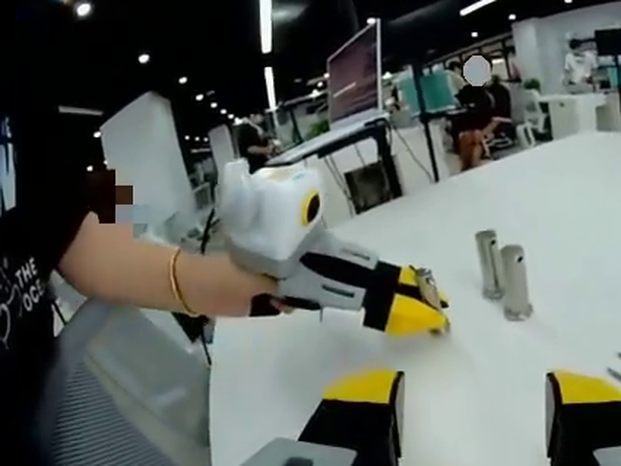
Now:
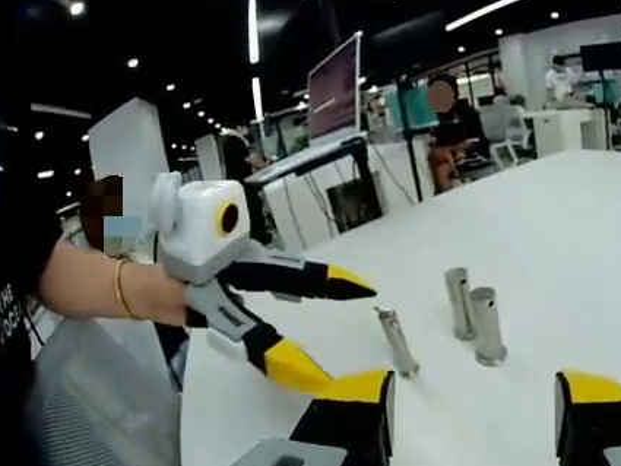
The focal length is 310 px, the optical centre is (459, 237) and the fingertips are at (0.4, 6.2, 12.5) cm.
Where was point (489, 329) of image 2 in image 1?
[517, 285]
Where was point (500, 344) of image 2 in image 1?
[526, 301]
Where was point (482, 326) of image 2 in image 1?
[511, 282]
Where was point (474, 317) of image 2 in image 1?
[502, 276]
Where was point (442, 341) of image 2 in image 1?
[472, 298]
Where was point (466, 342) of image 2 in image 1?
[494, 301]
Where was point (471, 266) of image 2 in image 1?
[497, 230]
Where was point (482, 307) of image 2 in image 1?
[512, 263]
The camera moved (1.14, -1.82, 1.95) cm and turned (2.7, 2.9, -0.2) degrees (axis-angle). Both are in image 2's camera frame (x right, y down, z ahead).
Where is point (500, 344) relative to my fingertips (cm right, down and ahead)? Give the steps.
Same point in image 1: (526, 301)
Lens distortion: too large to triangulate
Depth by eye ≈ 23.4 cm
Right of the camera ≈ 3.2 cm
Down from the camera ≈ 8.5 cm
Offset = (right, down, depth) - fingertips = (3.2, 8.5, 23.4) - (0.4, 6.2, 12.5) = (2.8, 2.3, 10.9) cm
Would the fingertips close on that exact spot? no
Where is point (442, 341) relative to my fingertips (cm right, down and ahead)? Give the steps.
Same point in image 1: (472, 298)
Lens distortion: too large to triangulate
Depth by eye ≈ 27.2 cm
Right of the camera ≈ -1.6 cm
Down from the camera ≈ 9.5 cm
Offset = (right, down, depth) - fingertips = (-1.6, 9.5, 27.2) - (0.4, 6.2, 12.5) = (-2.0, 3.3, 14.7) cm
Would the fingertips close on that exact spot? no
